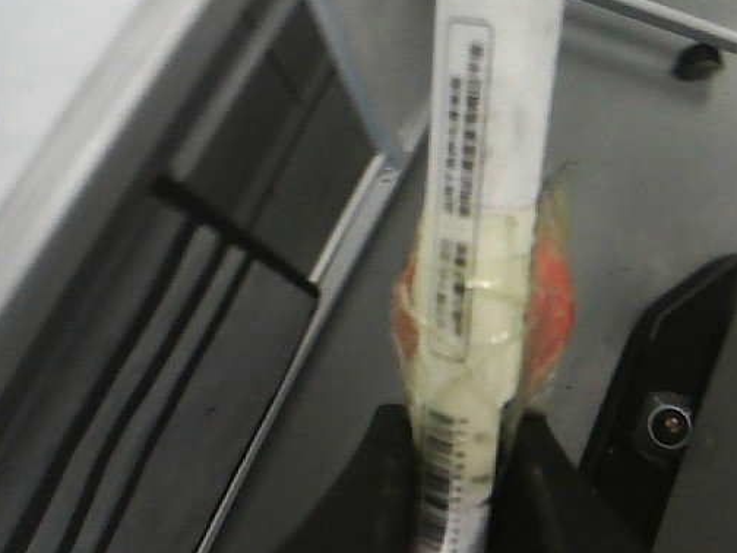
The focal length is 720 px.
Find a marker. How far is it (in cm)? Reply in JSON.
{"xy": [497, 111], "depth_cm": 8.3}
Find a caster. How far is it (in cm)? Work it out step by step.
Pixel: (699, 63)
Opposite edges: (676, 62), (723, 62)
Span in the image = 723 − 676 = 47 px
True span ≈ 6.8 cm
Distance from the camera = focal length × true span / span in the image = 720 × 6.8 / 47 = 104.2 cm
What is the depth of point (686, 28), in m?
1.056
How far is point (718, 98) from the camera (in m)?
1.106
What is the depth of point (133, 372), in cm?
38.8
